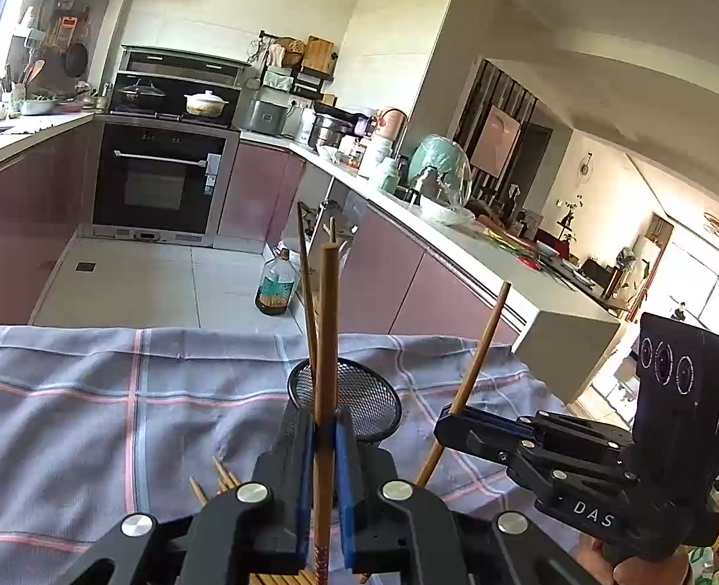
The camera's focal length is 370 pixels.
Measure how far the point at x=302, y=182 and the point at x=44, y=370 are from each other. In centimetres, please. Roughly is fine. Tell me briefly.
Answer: The distance is about 197 centimeters.
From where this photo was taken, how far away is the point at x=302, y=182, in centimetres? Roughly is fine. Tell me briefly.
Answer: That's 209 centimeters.
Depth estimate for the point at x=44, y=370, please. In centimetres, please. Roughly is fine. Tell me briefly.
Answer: Looks like 25 centimeters.
